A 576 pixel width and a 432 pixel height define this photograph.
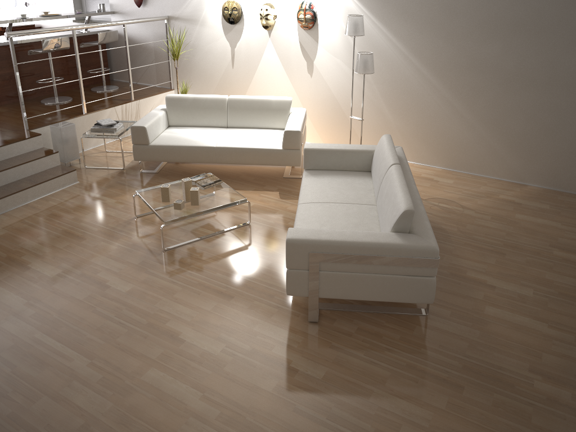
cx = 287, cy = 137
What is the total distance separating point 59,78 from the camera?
7.02 meters

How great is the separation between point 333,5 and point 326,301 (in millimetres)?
3491

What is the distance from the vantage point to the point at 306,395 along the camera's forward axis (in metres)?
2.55

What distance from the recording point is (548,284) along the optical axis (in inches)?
136

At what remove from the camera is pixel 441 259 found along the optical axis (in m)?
3.75

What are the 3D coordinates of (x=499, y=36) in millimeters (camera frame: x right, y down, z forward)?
(2068, -985, 4810)

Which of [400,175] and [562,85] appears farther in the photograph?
[562,85]

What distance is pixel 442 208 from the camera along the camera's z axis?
4.55 meters

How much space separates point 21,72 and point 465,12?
5.55 meters

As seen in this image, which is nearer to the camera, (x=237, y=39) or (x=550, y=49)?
(x=550, y=49)

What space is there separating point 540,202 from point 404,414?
2.98m

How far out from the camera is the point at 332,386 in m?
2.60

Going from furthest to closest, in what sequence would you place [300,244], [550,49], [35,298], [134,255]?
[550,49] → [134,255] → [35,298] → [300,244]

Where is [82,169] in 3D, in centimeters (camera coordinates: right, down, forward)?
(-228, 36, 547)

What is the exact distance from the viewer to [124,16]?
7346 millimetres

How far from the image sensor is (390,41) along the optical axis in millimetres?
5381

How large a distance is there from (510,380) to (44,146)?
506 cm

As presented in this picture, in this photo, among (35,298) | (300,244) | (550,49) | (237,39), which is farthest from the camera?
(237,39)

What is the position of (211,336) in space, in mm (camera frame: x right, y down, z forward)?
(-461, 1199, 2960)

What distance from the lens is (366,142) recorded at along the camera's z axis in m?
5.87

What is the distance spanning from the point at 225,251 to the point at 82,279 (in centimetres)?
104

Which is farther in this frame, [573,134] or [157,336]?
[573,134]

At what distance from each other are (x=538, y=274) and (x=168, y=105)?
404 centimetres
